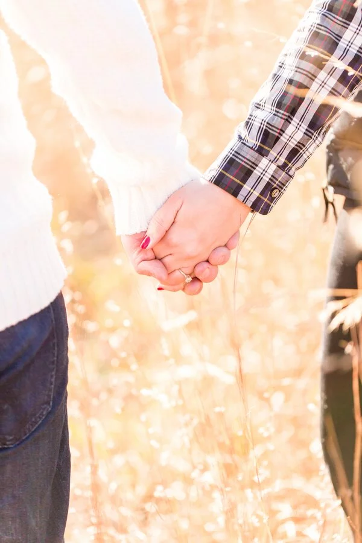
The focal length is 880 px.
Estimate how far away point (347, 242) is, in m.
1.073
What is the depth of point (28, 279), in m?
0.790
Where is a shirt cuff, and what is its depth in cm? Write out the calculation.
Position in the image: (248, 176)
Edge pixels: (217, 158), (281, 195)
Span in pixels = sqrt((281 - 217)^2 + (195 - 158)^2) = 74 px
True span ≈ 8.3 cm
Depth = focal length * true span / span in pixels = 880 * 8.3 / 74 = 98.7 cm
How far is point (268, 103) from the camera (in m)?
0.961
